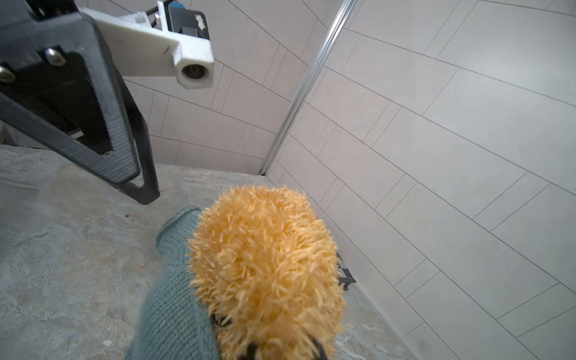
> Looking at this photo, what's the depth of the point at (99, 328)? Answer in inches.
Approximately 10.6 inches.
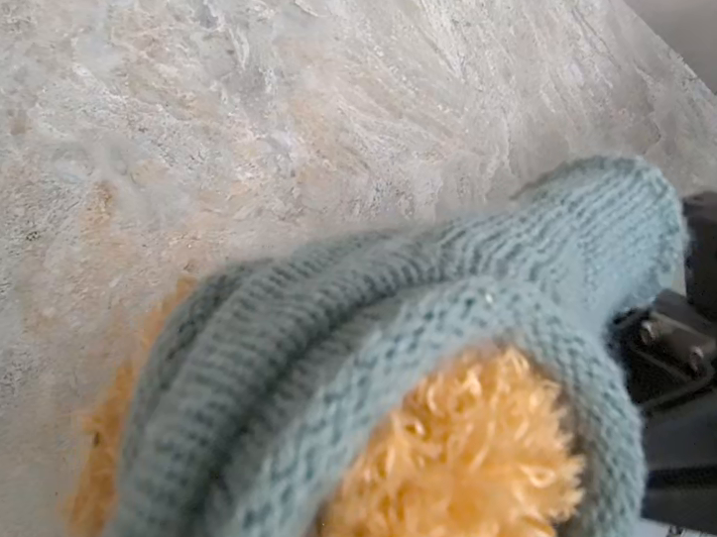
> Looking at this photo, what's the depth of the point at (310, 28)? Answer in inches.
Approximately 18.9 inches.
